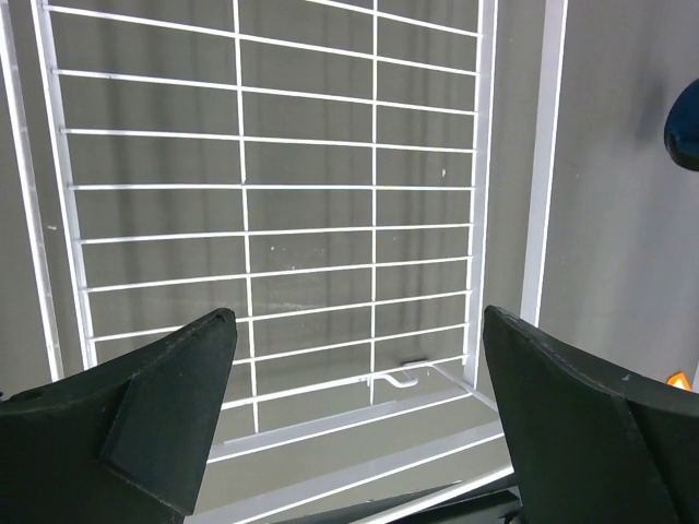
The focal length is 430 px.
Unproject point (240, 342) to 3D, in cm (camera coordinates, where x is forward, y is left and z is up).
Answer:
(30.3, 8.1, -5.7)

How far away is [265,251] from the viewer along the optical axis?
300 mm

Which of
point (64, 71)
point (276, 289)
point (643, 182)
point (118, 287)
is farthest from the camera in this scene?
point (643, 182)

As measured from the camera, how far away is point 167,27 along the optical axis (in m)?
0.248

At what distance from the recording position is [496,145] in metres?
0.374

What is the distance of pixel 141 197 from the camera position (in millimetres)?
259

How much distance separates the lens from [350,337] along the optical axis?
34.4cm

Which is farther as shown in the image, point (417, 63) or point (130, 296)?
point (417, 63)

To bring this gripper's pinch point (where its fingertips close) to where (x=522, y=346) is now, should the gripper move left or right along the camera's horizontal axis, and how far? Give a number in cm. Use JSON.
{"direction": "right", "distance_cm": 4.3}

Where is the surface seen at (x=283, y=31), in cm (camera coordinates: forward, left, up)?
(27.7, 4.7, 15.2)

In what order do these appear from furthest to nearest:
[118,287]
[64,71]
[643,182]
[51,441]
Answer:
[643,182]
[118,287]
[64,71]
[51,441]

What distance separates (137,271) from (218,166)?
0.084 meters

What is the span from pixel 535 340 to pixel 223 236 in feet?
0.737

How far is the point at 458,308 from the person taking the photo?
38.9cm

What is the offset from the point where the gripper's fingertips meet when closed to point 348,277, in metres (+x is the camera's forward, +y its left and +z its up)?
(0.184, 0.006, 0.007)

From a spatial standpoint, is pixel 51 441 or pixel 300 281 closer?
pixel 51 441

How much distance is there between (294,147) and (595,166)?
0.325 m

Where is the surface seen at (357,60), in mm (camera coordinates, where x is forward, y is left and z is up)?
(304, -2, 145)

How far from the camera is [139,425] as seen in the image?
3.35 inches

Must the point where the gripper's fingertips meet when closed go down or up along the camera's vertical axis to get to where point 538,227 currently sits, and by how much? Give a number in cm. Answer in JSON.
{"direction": "up", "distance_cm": 4.1}

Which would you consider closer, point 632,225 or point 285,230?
point 285,230

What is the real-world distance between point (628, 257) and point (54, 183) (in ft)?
1.810

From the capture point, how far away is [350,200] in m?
0.321

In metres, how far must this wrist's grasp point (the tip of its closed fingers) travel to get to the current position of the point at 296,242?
0.169

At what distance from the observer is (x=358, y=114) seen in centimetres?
31.1

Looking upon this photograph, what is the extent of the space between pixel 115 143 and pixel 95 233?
0.178ft

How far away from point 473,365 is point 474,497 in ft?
0.667
